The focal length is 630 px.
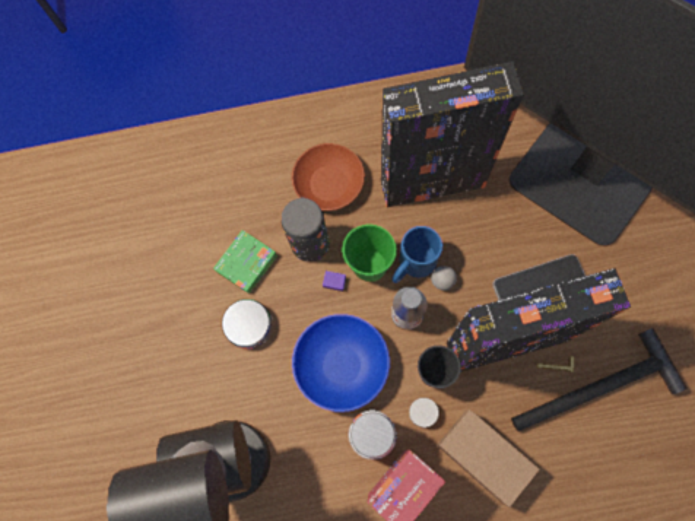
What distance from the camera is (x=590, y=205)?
1132mm

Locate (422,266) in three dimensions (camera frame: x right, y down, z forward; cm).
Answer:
(12.6, 1.0, 104.7)

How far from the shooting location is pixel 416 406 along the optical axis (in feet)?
3.359

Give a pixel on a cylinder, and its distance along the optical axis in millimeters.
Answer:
(424,412), 1021 millimeters

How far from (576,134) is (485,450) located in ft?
1.750

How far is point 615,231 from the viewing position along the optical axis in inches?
43.93

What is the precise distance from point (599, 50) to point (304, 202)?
1.565 ft

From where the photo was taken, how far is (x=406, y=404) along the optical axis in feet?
3.458

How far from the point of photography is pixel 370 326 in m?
1.045

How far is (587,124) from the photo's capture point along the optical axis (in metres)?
1.002

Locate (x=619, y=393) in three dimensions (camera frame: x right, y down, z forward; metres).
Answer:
(0.456, 0.223, 1.045)

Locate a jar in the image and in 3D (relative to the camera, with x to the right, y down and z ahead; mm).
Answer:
(373, 435), at (37, 254, 900)

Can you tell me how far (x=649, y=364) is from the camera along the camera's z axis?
103.3cm

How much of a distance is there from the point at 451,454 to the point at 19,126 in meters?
1.863

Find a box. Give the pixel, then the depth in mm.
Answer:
[536, 318], 804 mm

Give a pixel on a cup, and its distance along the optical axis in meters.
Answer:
(438, 367), 1.066 meters

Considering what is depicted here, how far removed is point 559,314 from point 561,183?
417 millimetres

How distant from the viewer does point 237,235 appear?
3.788 ft
